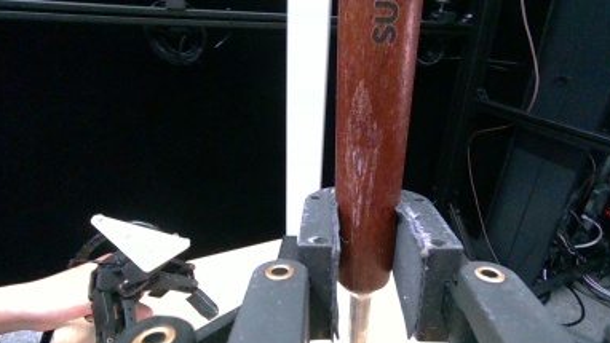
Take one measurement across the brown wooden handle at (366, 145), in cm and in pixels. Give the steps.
Real size ≈ 1.6 cm
Edges: (337, 145), (404, 147)
Size in the image = sqrt((404 - 337)^2 + (147 - 145)^2) = 67 px
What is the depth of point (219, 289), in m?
0.503
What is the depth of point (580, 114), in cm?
107.5
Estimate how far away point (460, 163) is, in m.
1.394
